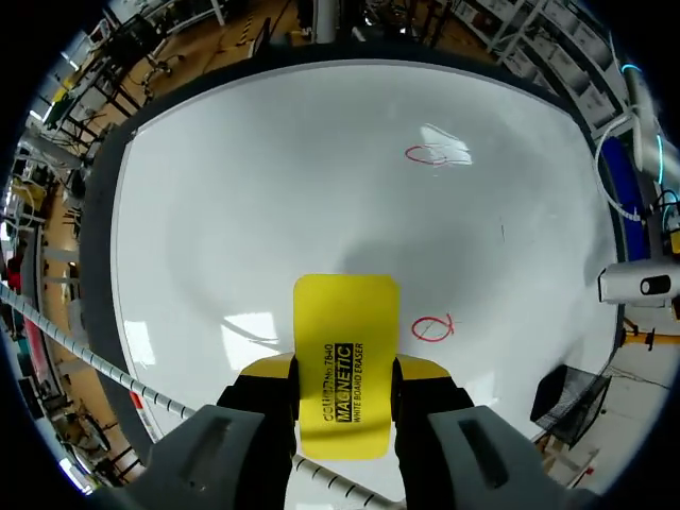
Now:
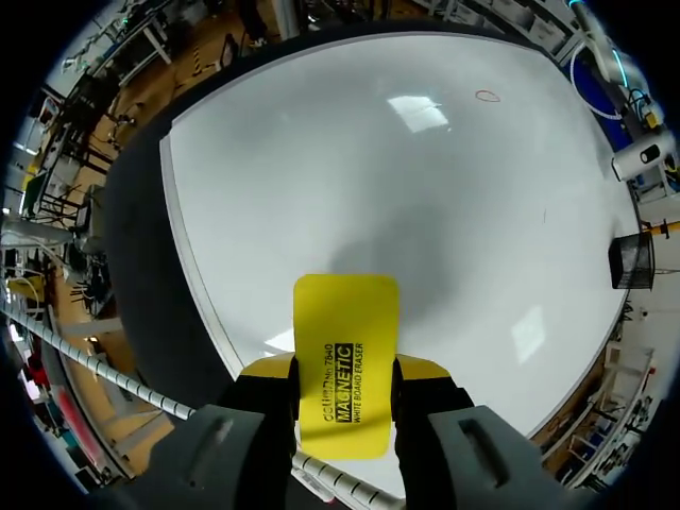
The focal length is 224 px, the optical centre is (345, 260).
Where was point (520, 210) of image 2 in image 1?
hidden
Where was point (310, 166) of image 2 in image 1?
[183, 215]
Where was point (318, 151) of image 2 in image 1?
[192, 203]
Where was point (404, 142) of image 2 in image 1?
[259, 209]
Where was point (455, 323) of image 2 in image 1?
hidden
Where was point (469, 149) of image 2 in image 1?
[336, 228]
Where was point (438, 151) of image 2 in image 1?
[291, 225]
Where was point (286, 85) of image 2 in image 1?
[208, 121]
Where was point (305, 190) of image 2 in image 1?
[174, 236]
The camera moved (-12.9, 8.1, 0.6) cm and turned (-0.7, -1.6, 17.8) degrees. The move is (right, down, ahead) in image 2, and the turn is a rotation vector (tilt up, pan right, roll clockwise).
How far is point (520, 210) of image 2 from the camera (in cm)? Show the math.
Same point in image 1: hidden, so can't triangulate
Estimated depth: about 16.7 cm
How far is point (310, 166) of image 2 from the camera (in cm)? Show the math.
Same point in image 1: (183, 215)
Lens distortion: too large to triangulate
Estimated depth: about 17.1 cm
